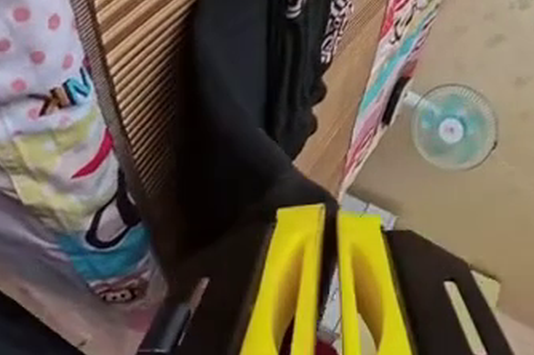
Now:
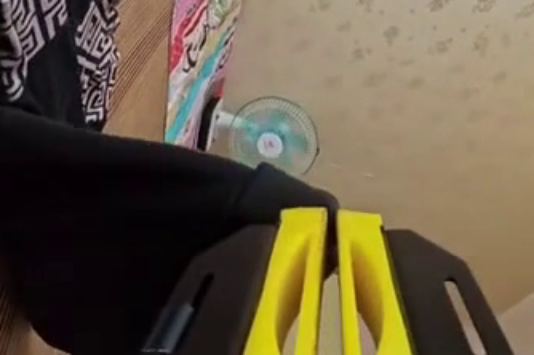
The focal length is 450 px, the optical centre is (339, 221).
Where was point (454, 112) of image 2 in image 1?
out of view
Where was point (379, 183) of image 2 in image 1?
out of view
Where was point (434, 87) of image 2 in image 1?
out of view
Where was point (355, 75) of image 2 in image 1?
out of view
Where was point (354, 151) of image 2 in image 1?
[530, 151]
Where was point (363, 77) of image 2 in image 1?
out of view
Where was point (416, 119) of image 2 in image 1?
out of view
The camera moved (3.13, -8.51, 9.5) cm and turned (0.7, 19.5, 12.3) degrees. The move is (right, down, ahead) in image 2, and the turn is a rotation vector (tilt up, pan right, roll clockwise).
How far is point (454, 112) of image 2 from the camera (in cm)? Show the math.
Same point in image 1: out of view, so can't triangulate
Estimated depth ≈ 196.7 cm
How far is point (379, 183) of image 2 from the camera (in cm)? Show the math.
Same point in image 1: out of view, so can't triangulate
Estimated depth ≈ 229.3 cm
